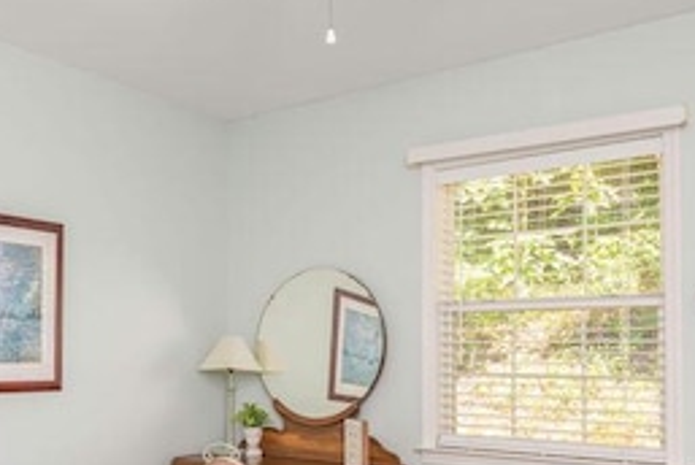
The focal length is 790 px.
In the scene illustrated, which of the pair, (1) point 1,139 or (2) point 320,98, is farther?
(2) point 320,98

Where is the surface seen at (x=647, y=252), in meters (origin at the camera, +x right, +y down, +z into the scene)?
(1.16, 0.10, 3.32)

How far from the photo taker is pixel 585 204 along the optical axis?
3.46 meters

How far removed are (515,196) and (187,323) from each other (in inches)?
69.3

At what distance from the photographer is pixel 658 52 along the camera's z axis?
11.1 feet

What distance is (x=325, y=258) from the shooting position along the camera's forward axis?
13.4 ft

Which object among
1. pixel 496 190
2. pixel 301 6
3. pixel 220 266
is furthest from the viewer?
pixel 220 266

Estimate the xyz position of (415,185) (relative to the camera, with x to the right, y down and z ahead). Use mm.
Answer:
(297, -201, 3855)

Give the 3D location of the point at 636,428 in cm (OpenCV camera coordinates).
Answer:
(113, 79, 322)

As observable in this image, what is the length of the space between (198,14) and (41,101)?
88cm

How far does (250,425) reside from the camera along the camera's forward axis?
12.8 ft

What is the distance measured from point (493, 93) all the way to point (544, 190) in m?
0.50

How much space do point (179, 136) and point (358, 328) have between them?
4.60 ft

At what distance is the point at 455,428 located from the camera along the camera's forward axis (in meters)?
3.61

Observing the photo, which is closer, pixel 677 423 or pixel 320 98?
pixel 677 423

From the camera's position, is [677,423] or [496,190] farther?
[496,190]

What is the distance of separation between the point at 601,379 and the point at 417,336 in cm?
82

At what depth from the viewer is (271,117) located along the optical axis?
4391 mm

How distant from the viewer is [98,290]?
362cm

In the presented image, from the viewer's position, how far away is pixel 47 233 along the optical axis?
335 cm

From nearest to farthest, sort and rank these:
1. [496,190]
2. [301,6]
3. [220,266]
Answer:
[301,6] < [496,190] < [220,266]

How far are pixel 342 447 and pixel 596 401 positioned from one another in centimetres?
117

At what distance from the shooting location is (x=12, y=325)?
315 centimetres
